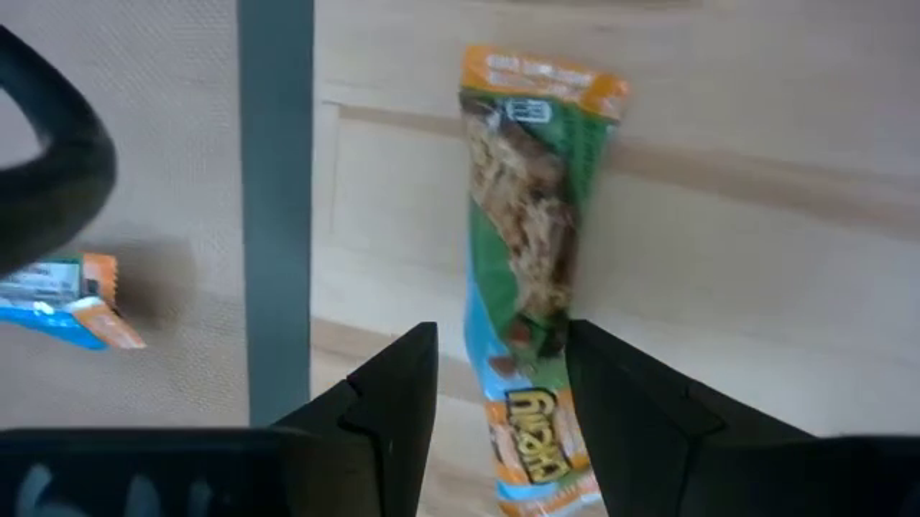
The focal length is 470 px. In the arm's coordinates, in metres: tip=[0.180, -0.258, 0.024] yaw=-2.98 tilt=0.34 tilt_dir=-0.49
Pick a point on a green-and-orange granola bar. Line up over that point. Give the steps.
Green-and-orange granola bar: pixel (525, 246)
Where the gripper would land: (512, 335)
Error right in the image ≈ 0.003 m
Error up in the image ≈ 0.023 m
Image right, in the arm's axes = (cos(yaw), sin(yaw)) = (cos(-2.98), sin(-2.98)) = (-0.987, -0.161)
Image up, in the arm's axes = (-sin(yaw), cos(yaw)) = (0.161, -0.987)
Move = error right * image right + error up * image up = 0.003 * (-0.987, -0.161) + 0.023 * (0.161, -0.987) = (0.001, -0.023) m
Target = tip + move = (0.180, -0.258) + (0.001, -0.023) = (0.181, -0.281) m
Length of the move = sqrt(0.001^2 + (-0.023)^2) = 0.023 m
Already lined up (within 0.02 m)? 0.023 >= 0.02, so no
